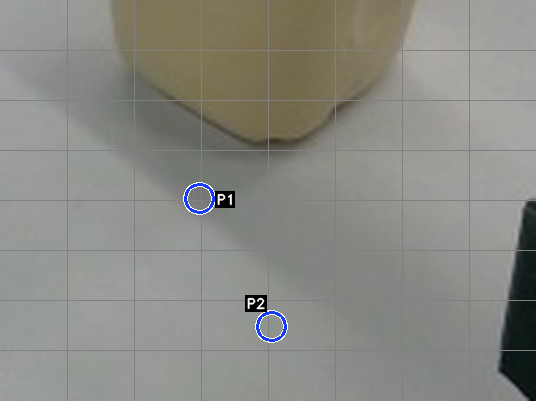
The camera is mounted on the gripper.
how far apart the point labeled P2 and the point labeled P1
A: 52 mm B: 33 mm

A

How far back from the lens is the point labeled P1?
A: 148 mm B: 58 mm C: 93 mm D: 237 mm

D

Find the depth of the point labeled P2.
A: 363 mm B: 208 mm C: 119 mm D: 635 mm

B

